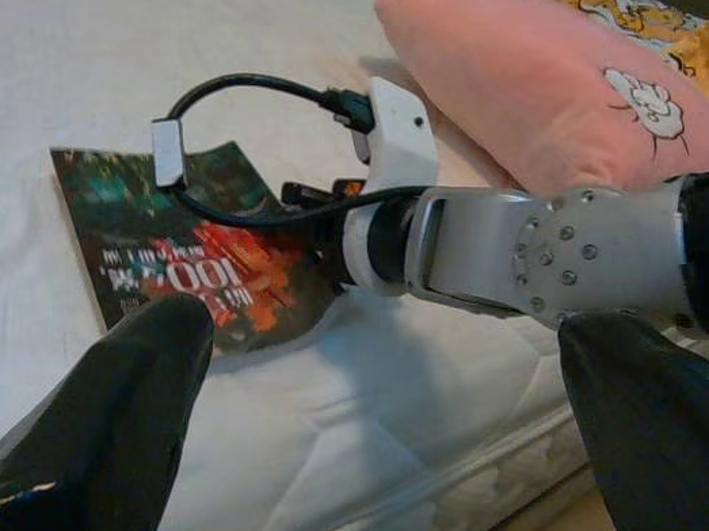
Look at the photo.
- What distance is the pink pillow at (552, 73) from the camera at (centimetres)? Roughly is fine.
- Roughly 46 centimetres
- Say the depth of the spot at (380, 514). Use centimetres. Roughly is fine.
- Roughly 35 centimetres
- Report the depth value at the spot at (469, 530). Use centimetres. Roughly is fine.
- Roughly 47 centimetres
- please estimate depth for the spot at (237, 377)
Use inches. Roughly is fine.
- Roughly 12 inches
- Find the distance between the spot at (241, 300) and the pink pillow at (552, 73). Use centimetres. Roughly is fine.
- Roughly 32 centimetres
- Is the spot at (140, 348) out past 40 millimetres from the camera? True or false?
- True
